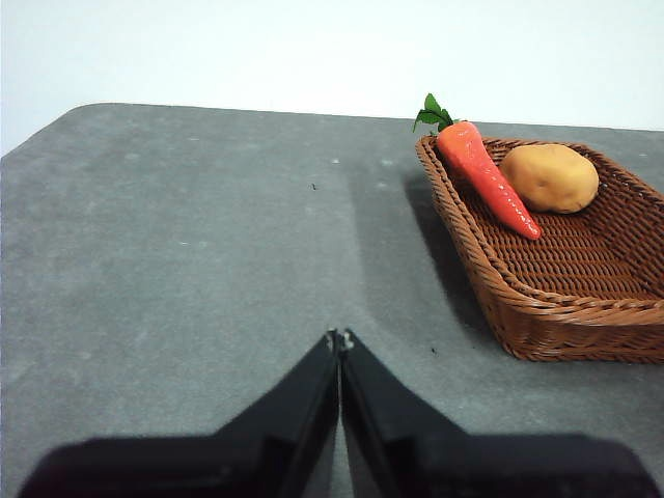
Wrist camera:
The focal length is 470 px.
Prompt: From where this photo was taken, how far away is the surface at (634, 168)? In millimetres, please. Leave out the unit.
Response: 633

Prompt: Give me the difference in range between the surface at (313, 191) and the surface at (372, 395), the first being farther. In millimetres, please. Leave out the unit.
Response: 400

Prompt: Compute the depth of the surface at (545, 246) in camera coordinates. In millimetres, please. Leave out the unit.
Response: 407

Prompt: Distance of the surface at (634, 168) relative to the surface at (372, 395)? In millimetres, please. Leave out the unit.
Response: 679

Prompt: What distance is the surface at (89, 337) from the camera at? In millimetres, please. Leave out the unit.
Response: 289

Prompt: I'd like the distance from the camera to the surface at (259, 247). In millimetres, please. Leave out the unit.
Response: 391

